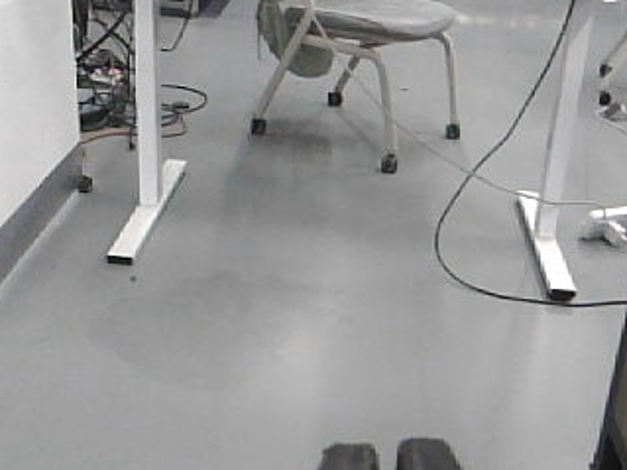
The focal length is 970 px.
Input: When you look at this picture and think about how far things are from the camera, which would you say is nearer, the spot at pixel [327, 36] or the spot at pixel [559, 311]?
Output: The spot at pixel [559, 311]
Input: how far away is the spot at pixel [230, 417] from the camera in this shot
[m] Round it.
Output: 1.8 m
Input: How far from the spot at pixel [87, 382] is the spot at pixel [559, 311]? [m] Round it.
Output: 1.1 m
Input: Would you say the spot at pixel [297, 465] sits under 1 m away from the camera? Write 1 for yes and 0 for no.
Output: 0
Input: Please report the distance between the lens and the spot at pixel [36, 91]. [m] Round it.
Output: 2.4 m
